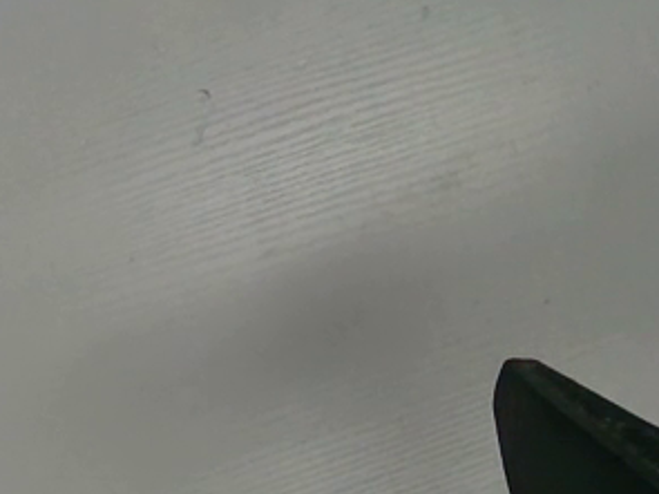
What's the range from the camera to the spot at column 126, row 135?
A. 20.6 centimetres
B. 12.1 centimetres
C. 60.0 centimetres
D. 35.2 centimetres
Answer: D
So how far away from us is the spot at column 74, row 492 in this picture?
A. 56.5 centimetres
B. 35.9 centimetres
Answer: B
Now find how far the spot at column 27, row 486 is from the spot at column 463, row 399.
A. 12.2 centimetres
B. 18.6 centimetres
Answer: B
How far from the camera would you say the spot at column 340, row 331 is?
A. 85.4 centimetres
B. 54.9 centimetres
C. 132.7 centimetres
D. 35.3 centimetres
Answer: D
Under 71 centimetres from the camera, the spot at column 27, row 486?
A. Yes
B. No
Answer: A
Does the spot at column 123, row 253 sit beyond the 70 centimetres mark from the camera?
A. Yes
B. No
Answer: B
